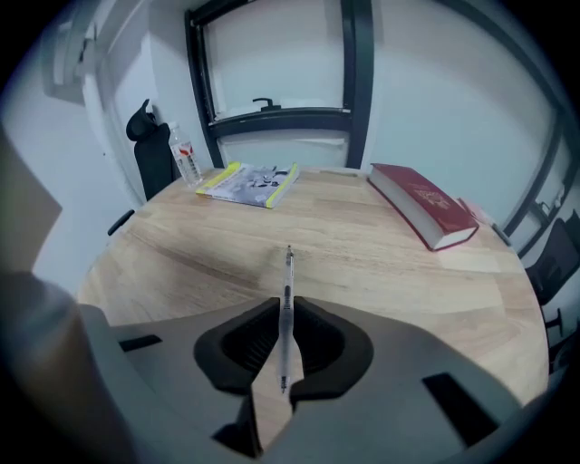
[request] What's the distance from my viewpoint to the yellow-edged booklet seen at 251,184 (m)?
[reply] 0.349 metres.
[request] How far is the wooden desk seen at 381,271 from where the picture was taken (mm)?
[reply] 169 millimetres.
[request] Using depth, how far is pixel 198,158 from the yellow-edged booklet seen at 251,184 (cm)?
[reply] 73.8 centimetres.
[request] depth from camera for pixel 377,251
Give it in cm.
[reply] 19.3 centimetres.
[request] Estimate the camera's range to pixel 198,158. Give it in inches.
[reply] 29.9 inches.
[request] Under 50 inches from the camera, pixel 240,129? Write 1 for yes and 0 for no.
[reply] 1
